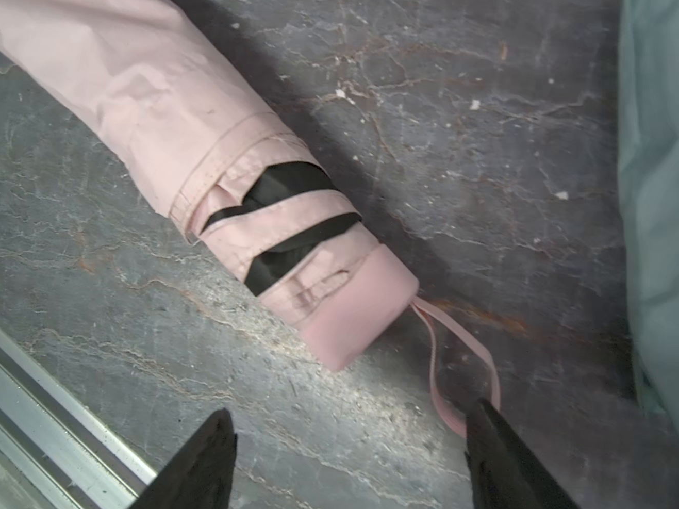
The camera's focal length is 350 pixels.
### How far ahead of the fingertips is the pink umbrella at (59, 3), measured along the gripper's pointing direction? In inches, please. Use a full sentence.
The forward offset of the pink umbrella at (59, 3) from the gripper's fingertips along the approach axis is 4.4 inches.

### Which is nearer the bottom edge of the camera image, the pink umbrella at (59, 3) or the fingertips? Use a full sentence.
The fingertips are closer to the bottom edge than the pink umbrella at (59, 3).

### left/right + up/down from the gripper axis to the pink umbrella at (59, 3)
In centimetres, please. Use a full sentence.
The alignment correction needed for the pink umbrella at (59, 3) in gripper coordinates is 12.5 centimetres left and 10.6 centimetres up.

